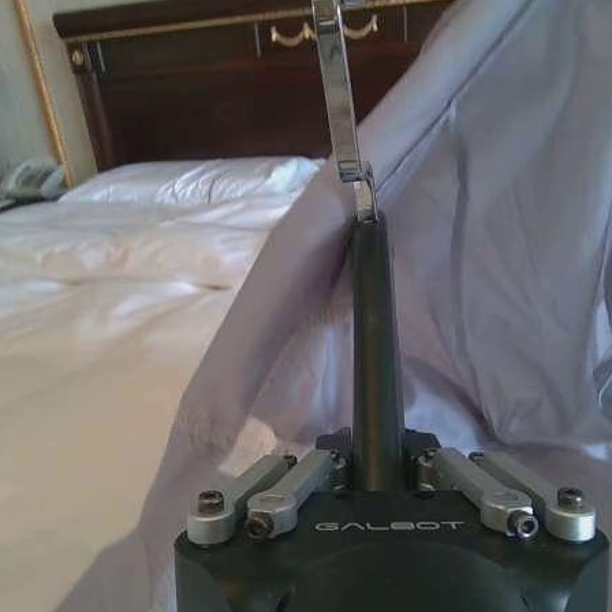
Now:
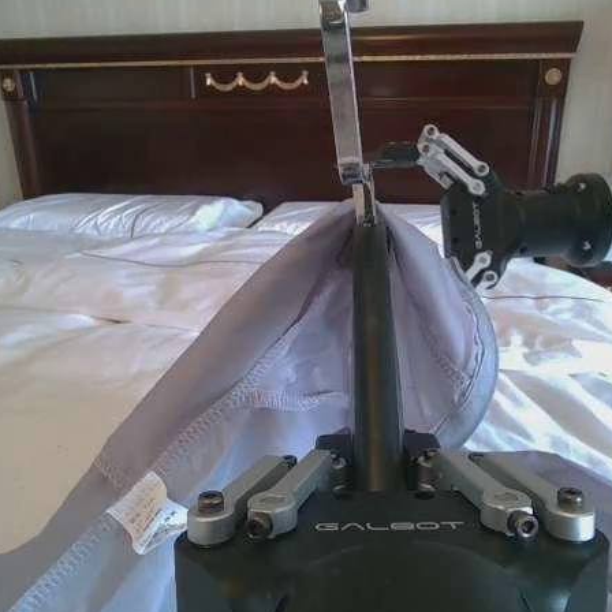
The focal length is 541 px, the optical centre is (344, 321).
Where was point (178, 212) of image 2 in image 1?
[253, 175]
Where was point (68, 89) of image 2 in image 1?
[135, 57]
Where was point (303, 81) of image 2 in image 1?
[373, 27]
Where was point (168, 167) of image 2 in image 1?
[237, 129]
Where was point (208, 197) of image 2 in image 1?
[279, 157]
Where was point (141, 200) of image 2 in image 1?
[213, 165]
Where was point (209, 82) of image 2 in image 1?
[274, 37]
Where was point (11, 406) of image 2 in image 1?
[140, 376]
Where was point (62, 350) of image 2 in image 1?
[174, 318]
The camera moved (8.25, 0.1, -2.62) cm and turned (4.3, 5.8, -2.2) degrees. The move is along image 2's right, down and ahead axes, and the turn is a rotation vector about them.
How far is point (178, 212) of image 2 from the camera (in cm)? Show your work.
Match in image 1: (253, 175)
Lens distortion: small
Without the rotation = (253, 175) rotated by (-4.3, -5.8, 2.2) degrees = (203, 211)
Parallax in x = 203 - 178 = 25 px
Pixels from centre = 203 - 344 = -141 px
Depth = (focal length * move right - pixels from centre * move ahead) / parallax = (541 * 8.25 - (-141) * (-2.62)) / 25 = (4463.25 - 369.42) / 25 = 4093.83 / 25 = 163.8 cm
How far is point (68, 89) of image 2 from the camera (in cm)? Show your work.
Match in image 1: (135, 57)
Lens distortion: small
Without the rotation = (135, 57) rotated by (-4.3, -5.8, 2.2) degrees = (88, 86)
Parallax in x = 88 - 68 = 20 px
Pixels from centre = 88 - 344 = -256 px
Depth = (focal length * move right - pixels from centre * move ahead) / parallax = (541 * 8.25 - (-256) * (-2.62)) / 20 = (4463.25 - 670.72) / 20 = 3792.53 / 20 = 189.6 cm
